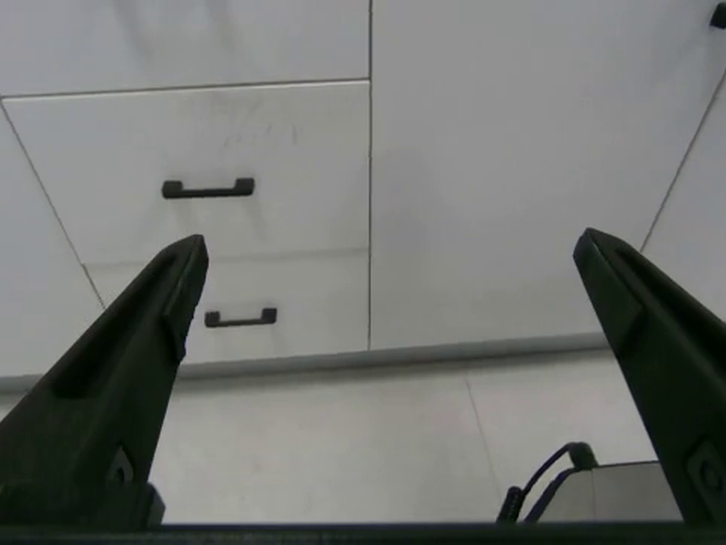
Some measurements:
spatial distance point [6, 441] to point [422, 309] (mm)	674
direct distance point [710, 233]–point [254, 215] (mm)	624
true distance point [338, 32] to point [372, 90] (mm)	66
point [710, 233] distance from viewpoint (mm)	696
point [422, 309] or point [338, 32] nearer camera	point [338, 32]
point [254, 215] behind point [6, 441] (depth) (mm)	526
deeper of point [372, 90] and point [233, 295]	point [233, 295]
